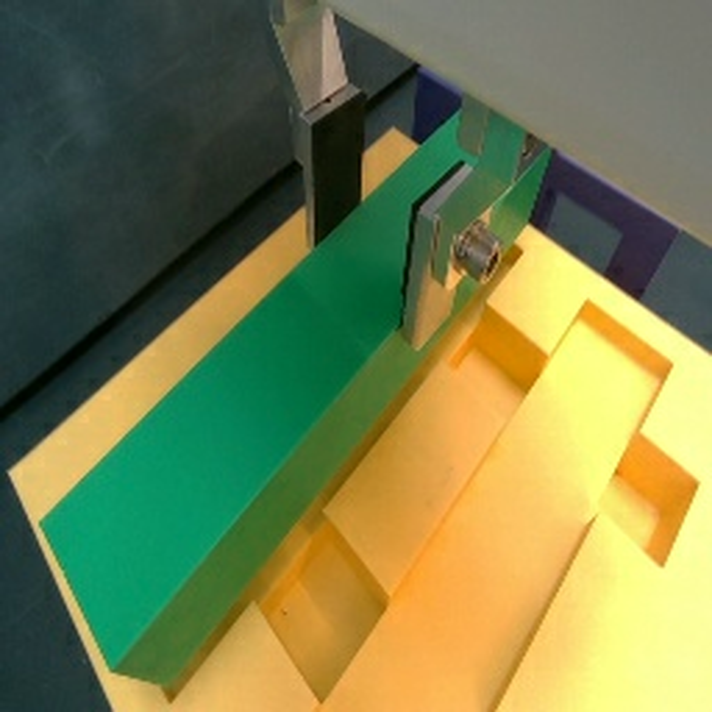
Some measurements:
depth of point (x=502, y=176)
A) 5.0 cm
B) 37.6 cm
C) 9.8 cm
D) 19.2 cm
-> C) 9.8 cm
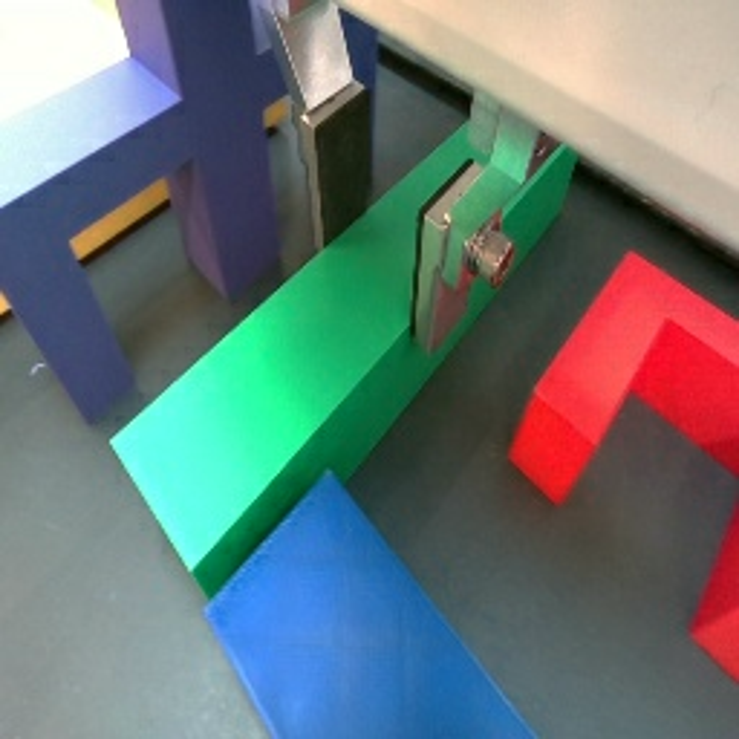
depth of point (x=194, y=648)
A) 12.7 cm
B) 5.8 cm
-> A) 12.7 cm
